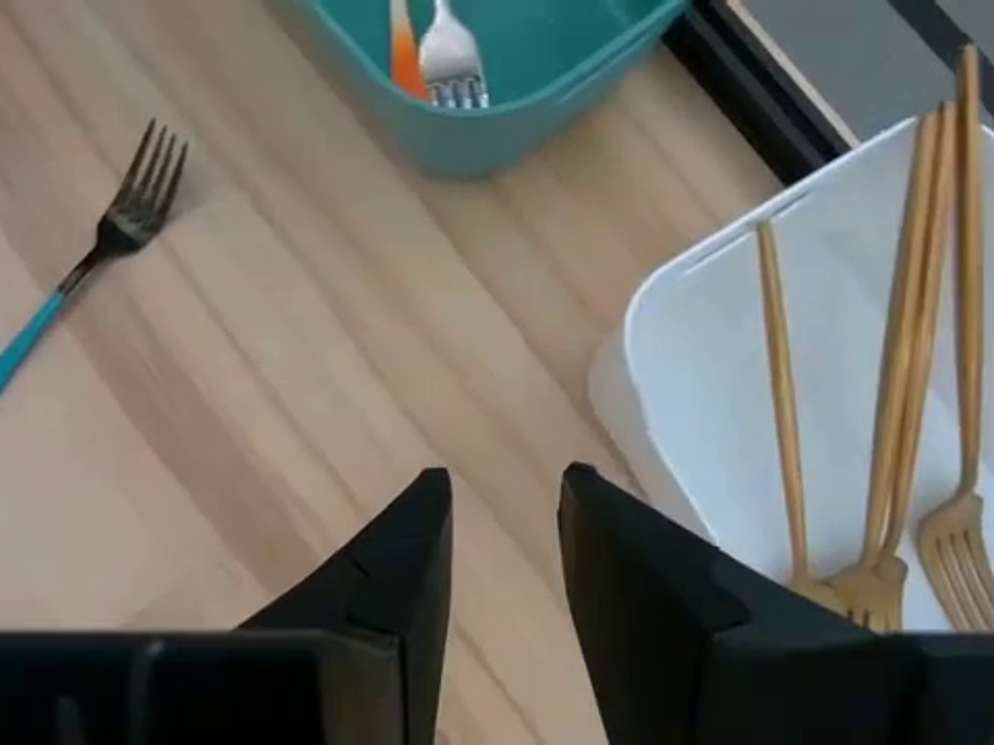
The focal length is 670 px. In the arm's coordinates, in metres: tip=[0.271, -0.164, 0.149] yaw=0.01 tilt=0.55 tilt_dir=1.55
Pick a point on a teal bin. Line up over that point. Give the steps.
Teal bin: at (516, 129)
Where the gripper would land: (469, 497)
Error right in the image ≈ 0.013 m
Error up in the image ≈ 0.120 m
Image right, in the arm's axes = (cos(yaw), sin(yaw)) = (cos(0.01), sin(0.01)) = (1.000, 0.010)
Image up, in the arm's axes = (-sin(yaw), cos(yaw)) = (-0.010, 1.000)
Move = error right · image right + error up · image up = 0.013 · (1.000, 0.010) + 0.120 · (-0.010, 1.000) = (0.012, 0.120) m
Target = tip + move = (0.271, -0.164) + (0.012, 0.120) = (0.283, -0.044) m
Length of the move = √(0.012² + 0.120²) = 0.121 m
Lined up already (within 0.02 m)? 0.121 ≥ 0.02, so no
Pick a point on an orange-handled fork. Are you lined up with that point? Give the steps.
Orange-handled fork: at (406, 48)
Where the gripper would land: (469, 497)
Error right in the image ≈ -0.026 m
Error up in the image ≈ 0.185 m
Image right, in the arm's axes = (cos(yaw), sin(yaw)) = (cos(0.01), sin(0.01)) = (1.000, 0.010)
Image up, in the arm's axes = (-sin(yaw), cos(yaw)) = (-0.010, 1.000)
Move = error right · image right + error up · image up = -0.026 · (1.000, 0.010) + 0.185 · (-0.010, 1.000) = (-0.028, 0.185) m
Target = tip + move = (0.271, -0.164) + (-0.028, 0.185) = (0.243, 0.021) m
Length of the move = √((-0.028)² + 0.185²) = 0.187 m
Lined up (within 0.02 m)? 0.187 ≥ 0.02, so no
